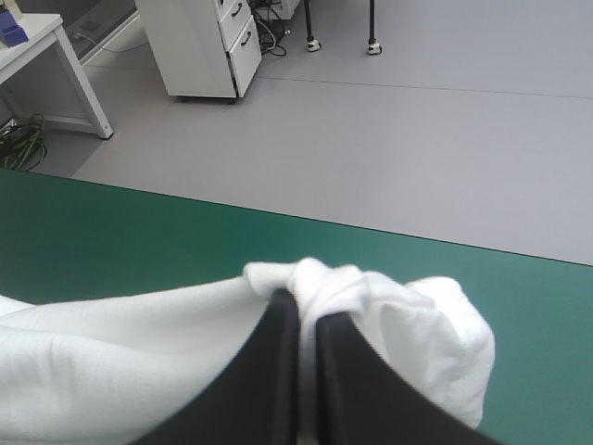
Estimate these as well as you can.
### Out of the spot at pixel [461, 144] and the spot at pixel [342, 362], which one is the farther away?
the spot at pixel [461, 144]

### What's the straight distance from the spot at pixel [342, 362] over to the spot at pixel [26, 139]?
approximately 254 cm

### What depth does the camera see the spot at pixel [196, 205] at?
approximately 74 cm

### Is it the case that the spot at pixel [117, 22] is closer to the camera than the spot at pixel [377, 106]?
nope

### How far is the spot at pixel [377, 106] away from the spot at pixel [117, 22]?
approximately 188 cm

### I want to know how far the spot at pixel [312, 123] is from the camera.
approximately 209 cm

